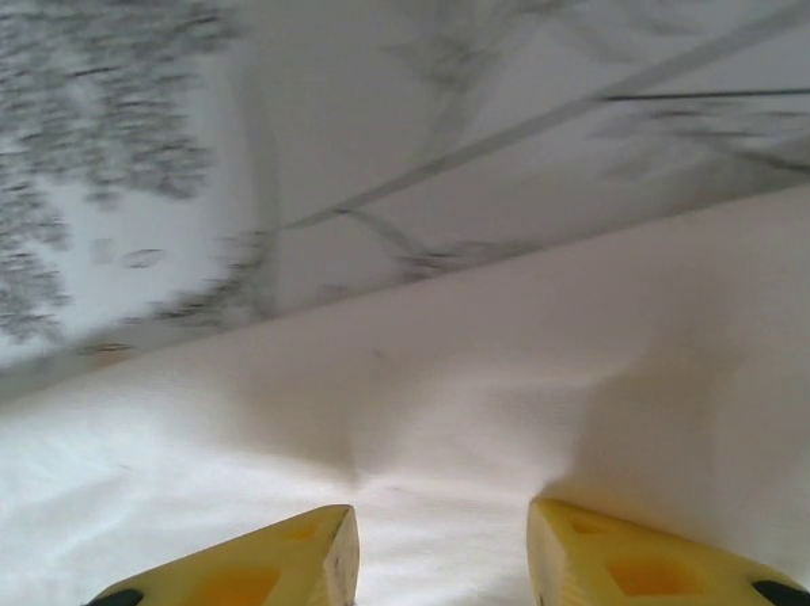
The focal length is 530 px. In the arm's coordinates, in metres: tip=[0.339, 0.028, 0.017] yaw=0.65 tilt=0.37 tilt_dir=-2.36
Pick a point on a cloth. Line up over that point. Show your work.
Cloth: pixel (661, 373)
Where the gripper would land: (451, 511)
Gap right in the image ≈ 0.029 m
Gap up in the image ≈ 0.037 m
Image right, in the arm's axes = (cos(yaw), sin(yaw)) = (cos(0.65), sin(0.65)) = (0.796, 0.605)
Image up, in the arm's axes = (-sin(yaw), cos(yaw)) = (-0.605, 0.796)
Move = gap right * image right + gap up * image up = 0.029 * (0.796, 0.605) + 0.037 * (-0.605, 0.796) = (0.001, 0.047) m
New position = tip + move = (0.339, 0.028) + (0.001, 0.047) = (0.340, 0.075) m
Distance to move = sqrt(0.001^2 + 0.047^2) = 0.047 m
Lined up before the move (within 0.02 m)? 0.047 >= 0.02, so no
